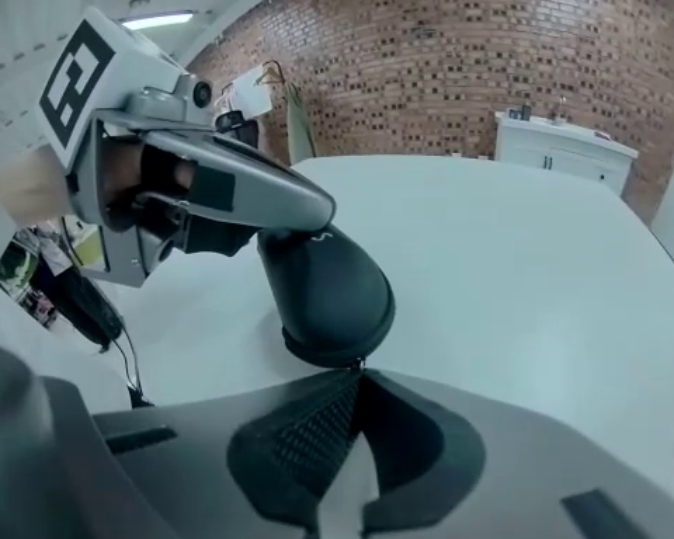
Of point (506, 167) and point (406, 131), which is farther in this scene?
point (406, 131)

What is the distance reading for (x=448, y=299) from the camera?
0.519 ft

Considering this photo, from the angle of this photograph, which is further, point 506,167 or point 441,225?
point 506,167

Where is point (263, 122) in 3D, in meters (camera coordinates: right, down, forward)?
(-0.955, -1.816, 2.297)

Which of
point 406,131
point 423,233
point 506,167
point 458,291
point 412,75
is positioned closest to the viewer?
point 458,291

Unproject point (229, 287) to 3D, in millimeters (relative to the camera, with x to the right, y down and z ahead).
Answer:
(-125, 21, 237)

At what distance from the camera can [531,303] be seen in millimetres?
129

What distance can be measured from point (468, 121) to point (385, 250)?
1894mm

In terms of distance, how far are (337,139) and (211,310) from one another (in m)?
2.33

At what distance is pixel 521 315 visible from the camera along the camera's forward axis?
0.13 meters

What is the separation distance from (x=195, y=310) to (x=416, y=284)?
0.779 ft

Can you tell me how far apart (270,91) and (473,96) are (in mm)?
1794

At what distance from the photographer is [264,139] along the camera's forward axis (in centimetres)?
242.8

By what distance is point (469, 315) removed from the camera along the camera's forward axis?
0.14 m

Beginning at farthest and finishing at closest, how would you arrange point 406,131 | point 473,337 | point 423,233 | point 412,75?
point 406,131
point 412,75
point 423,233
point 473,337

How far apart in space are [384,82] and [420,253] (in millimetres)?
2058

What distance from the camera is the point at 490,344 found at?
0.396ft

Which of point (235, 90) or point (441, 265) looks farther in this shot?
point (235, 90)

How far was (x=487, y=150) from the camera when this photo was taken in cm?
136.7

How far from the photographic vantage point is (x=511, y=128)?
0.91 m

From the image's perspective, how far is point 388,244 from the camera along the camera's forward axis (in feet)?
0.76

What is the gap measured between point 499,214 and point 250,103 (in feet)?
8.01

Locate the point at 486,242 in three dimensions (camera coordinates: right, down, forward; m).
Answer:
(0.159, -0.029, 0.194)
